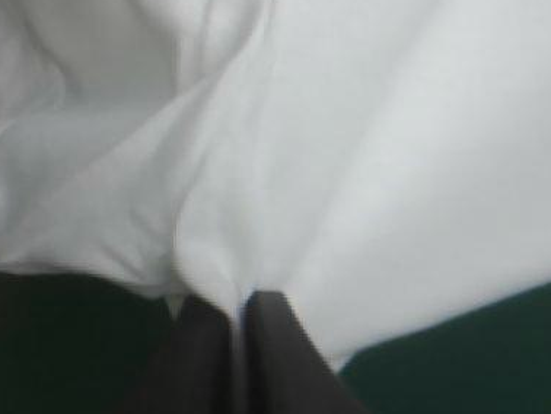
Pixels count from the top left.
Operator: Which has more distance from the camera: pixel column 487, row 105 or pixel column 548, row 398?
Robot: pixel column 548, row 398
Operator: Which has more distance from the camera: pixel column 61, row 298 or pixel column 433, row 28?
Robot: pixel column 61, row 298
Operator: Which has more distance from the camera: pixel column 502, row 35 or pixel column 163, row 331?
Robot: pixel column 163, row 331
Operator: Can you tell how far pixel column 222, row 292 is from the camera? (Unit: millimetres)
Robot: 114
